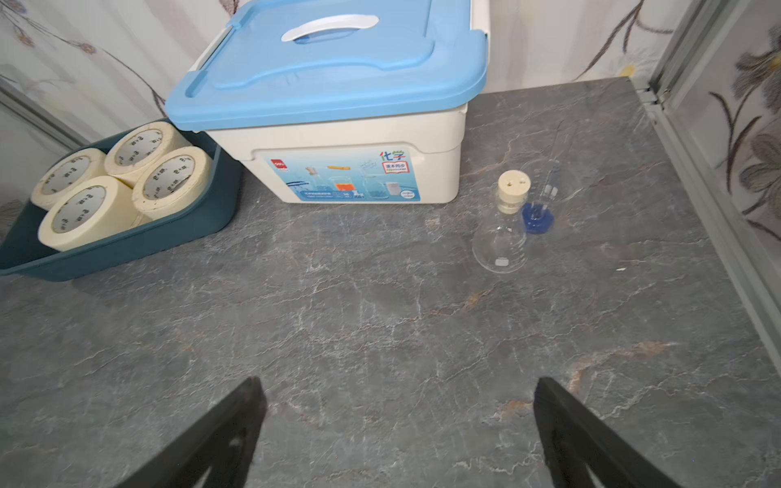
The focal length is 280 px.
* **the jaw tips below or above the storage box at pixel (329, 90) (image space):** below
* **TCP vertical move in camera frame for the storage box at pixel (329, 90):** up
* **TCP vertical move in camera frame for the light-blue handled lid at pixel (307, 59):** up
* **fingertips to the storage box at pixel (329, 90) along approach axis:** 0.214 m
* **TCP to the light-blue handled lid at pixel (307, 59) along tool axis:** 0.262 m
